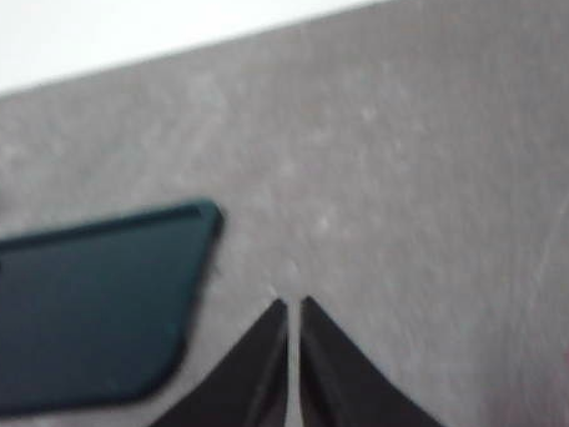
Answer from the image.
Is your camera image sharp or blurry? Blurry
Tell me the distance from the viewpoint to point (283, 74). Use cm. 58.1 cm
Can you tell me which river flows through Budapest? The Danube
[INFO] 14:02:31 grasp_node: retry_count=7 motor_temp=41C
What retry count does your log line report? 7
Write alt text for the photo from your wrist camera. A dark, tray-like object with a raised rim lies on a mottled grey surface, with dark gripper fingers at the bottom edge.
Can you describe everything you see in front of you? I see a mottled grey surface with a bright white area beyond its far edge. On the left is a dark, rimmed object that looks like a tray, partly out of frame. The dark tips of my gripper are at the bottom, and a bit of something red shows at the right edge.
